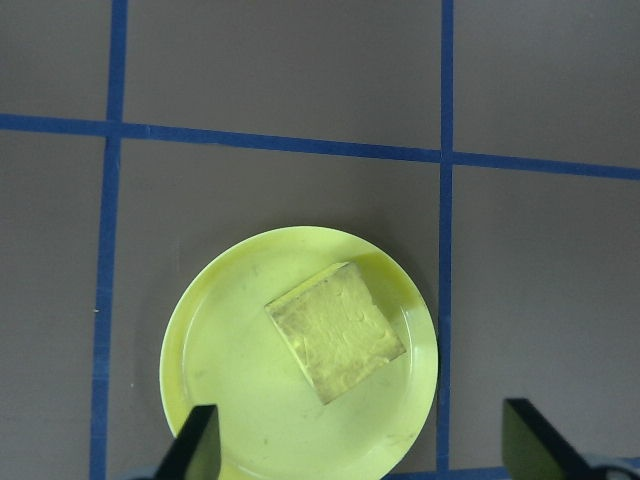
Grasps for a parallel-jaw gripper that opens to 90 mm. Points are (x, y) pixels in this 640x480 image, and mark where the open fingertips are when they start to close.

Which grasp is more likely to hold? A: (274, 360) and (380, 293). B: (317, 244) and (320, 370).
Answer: A

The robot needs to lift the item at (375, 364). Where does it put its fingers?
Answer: [[274, 360], [378, 291]]

